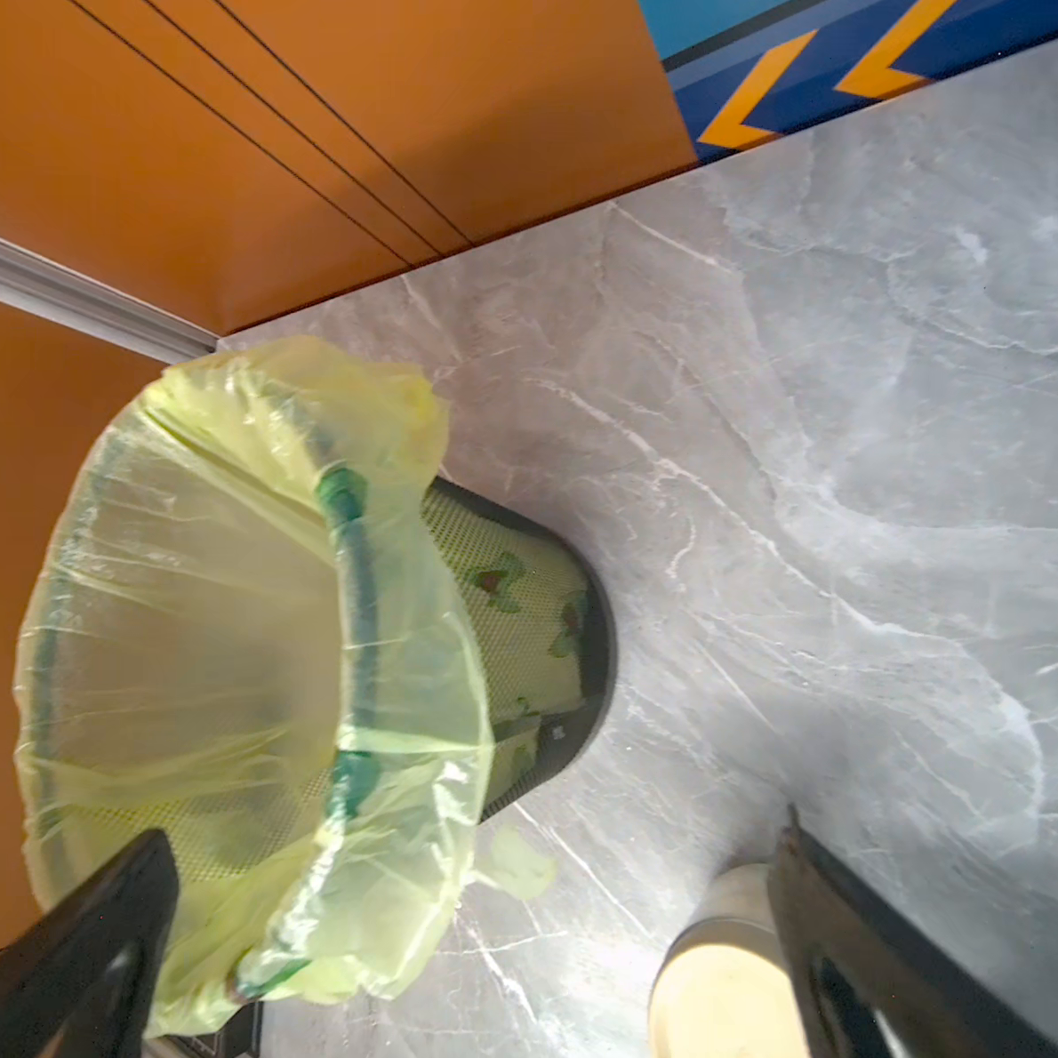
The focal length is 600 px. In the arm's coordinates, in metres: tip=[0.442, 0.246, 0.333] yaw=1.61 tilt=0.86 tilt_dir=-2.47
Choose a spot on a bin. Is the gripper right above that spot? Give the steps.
Bin: at (236, 645)
Spot straight below the gripper: (782, 709)
Gap right in the picture ≈ -0.271 m
Gap up in the picture ≈ 0.031 m
Picture right, in the arm's axes = (cos(yaw), sin(yaw)) = (cos(1.61), sin(1.61)) = (-0.039, 0.999)
Picture up, in the arm's axes = (-sin(yaw), cos(yaw)) = (-0.999, -0.039)
Move = gap right × picture right + gap up × picture up = -0.271 × (-0.039, 0.999) + 0.031 × (-0.999, -0.039) = (-0.020, -0.272) m
New position = tip + move = (0.442, 0.246) + (-0.020, -0.272) = (0.422, -0.026) m
Distance to move = √((-0.020)² + (-0.272)²) = 0.273 m
Lined up (within 0.02 m)? 0.273 ≥ 0.02, so no
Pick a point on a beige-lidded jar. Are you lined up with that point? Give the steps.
Beige-lidded jar: at (717, 972)
Spot straight below the gripper: (782, 709)
Gap right in the picture ≈ -0.017 m
Gap up in the picture ≈ -0.093 m
Picture right, in the arm's axes = (cos(yaw), sin(yaw)) = (cos(1.61), sin(1.61)) = (-0.039, 0.999)
Picture up, in the arm's axes = (-sin(yaw), cos(yaw)) = (-0.999, -0.039)
Move = gap right × picture right + gap up × picture up = -0.017 × (-0.039, 0.999) + (-0.093) × (-0.999, -0.039) = (0.094, -0.013) m
New position = tip + move = (0.442, 0.246) + (0.094, -0.013) = (0.536, 0.233) m
Distance to move = √(0.094² + (-0.013)²) = 0.095 m
Lined up (within 0.02 m)? 0.095 ≥ 0.02, so no
